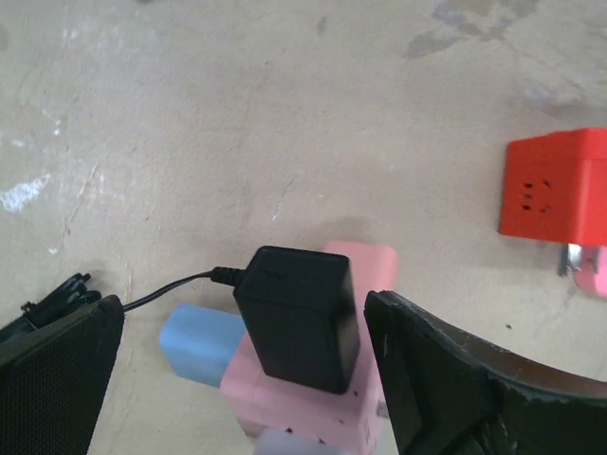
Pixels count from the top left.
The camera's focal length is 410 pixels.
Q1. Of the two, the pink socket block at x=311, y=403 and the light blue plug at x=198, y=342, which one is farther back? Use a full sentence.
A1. Of the pink socket block at x=311, y=403 and the light blue plug at x=198, y=342, the camera is farther from the light blue plug.

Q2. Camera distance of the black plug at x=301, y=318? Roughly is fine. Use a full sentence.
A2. From the lens, the black plug at x=301, y=318 is about 0.13 meters away.

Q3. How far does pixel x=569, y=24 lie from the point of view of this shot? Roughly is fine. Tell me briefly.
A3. The photo places pixel x=569, y=24 at a depth of 0.27 meters.

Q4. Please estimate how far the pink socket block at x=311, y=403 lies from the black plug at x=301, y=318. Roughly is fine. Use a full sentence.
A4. The distance of the pink socket block at x=311, y=403 from the black plug at x=301, y=318 is about 0.04 meters.

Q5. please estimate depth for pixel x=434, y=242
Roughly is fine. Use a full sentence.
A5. In this image, the depth of pixel x=434, y=242 is roughly 0.26 meters.

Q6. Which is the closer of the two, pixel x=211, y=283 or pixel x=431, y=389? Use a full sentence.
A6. When pixel x=211, y=283 and pixel x=431, y=389 are compared by distance to the camera, the closer is pixel x=431, y=389.

